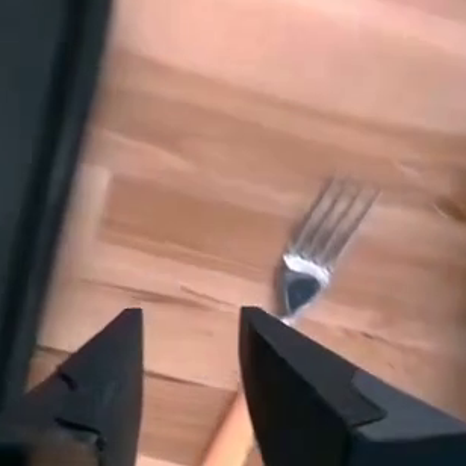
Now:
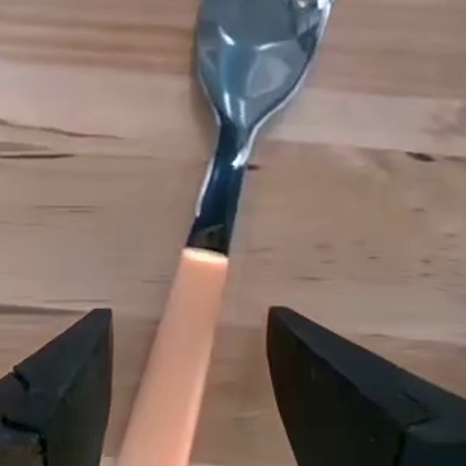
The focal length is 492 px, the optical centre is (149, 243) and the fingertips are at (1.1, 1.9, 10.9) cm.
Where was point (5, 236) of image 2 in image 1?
[173, 341]
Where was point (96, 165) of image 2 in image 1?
[223, 315]
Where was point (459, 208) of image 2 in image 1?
[379, 359]
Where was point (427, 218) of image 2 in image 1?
[365, 361]
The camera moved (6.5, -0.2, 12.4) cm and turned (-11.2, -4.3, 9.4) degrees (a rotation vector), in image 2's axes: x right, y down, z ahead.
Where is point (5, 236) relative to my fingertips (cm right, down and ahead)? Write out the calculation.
Match in image 1: (173, 341)
Lens distortion: small
With the camera's turn undone = (173, 341) rotated by (11.2, 4.3, -9.4) degrees = (217, 236)
Disparity in x = 217 - 5 = 212 px
Pixels from centre = 217 - 149 = 68 px
Depth = (focal length * move right - pixels from centre * move ahead) / disparity = (492 * 6.5 - 68 * 12.4) / 212 = (3198 - 843.2) / 212 = 2354.8 / 212 = 11.1 cm
Right of the camera = (x - centre x) * depth / focal length = (5 - 149) * 11.1 / 492 = -3.2 cm
Down from the camera = (y - centre y) * depth / focal length = (236 - 243) * 11.1 / 492 = -0.2 cm
Offset = (right, down, depth) - fingertips = (-3.2, -0.2, 11.1) - (1.1, 1.9, 10.9) = (-4.3, -2.1, 0.2) cm
Between the fingers? no
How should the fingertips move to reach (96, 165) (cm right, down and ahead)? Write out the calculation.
Match in image 1: (223, 315)
Lens distortion: small
With the camera's turn undone = (223, 315) rotated by (11.2, 4.3, -9.4) degrees = (264, 203)
Disparity in x = 264 - 96 = 168 px
Pixels from centre = 264 - 149 = 115 px
Depth = (focal length * move right - pixels from centre * move ahead) / disparity = (492 * 6.5 - 115 * 12.4) / 168 = (3198 - 1426) / 168 = 1772 / 168 = 10.5 cm
Right of the camera = (x - centre x) * depth / focal length = (96 - 149) * 10.5 / 492 = -1.1 cm
Down from the camera = (y - centre y) * depth / focal length = (165 - 243) * 10.5 / 492 = -1.7 cm
Offset = (right, down, depth) - fingertips = (-1.1, -1.7, 10.5) - (1.1, 1.9, 10.9) = (-2.2, -3.6, -0.4) cm
Between the fingers? no
